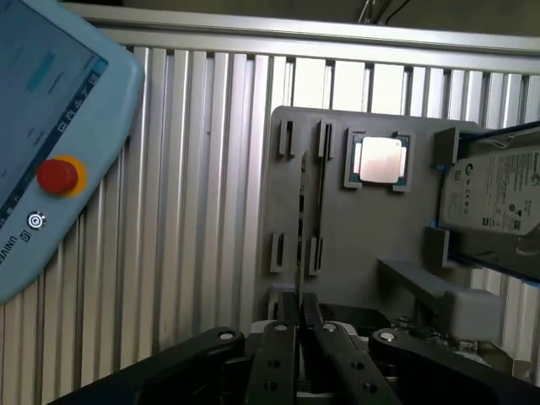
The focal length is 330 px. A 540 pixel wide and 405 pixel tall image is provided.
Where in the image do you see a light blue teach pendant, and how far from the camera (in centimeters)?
[51,152], 29.4 centimeters

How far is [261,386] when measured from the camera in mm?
75

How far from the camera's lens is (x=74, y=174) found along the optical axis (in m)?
0.28

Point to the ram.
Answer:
(301, 215)

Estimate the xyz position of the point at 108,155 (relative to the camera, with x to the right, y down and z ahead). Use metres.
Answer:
(-0.144, -0.045, 0.296)

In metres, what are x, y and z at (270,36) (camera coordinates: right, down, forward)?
(0.001, -0.170, 0.331)

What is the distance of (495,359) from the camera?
231 mm

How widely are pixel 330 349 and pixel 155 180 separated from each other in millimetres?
282

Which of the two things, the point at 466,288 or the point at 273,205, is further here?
the point at 273,205

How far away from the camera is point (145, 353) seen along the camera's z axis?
33.8 cm

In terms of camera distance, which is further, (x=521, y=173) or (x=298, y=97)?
(x=298, y=97)

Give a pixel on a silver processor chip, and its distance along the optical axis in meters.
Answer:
(377, 161), 0.312 meters

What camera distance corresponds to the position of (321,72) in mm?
331

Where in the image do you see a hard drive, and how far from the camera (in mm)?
(498, 198), 246 mm

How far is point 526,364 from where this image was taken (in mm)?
215

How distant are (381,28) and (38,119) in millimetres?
336

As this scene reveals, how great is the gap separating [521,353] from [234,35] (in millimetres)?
445

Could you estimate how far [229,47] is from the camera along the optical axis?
1.080 feet

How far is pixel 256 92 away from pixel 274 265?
6.75 inches

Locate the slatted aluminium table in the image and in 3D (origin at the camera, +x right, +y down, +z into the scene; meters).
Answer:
(203, 212), at (-0.066, 0.006, 0.336)

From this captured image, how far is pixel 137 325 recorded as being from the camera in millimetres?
338

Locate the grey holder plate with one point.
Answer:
(371, 245)

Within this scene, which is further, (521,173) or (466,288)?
(521,173)
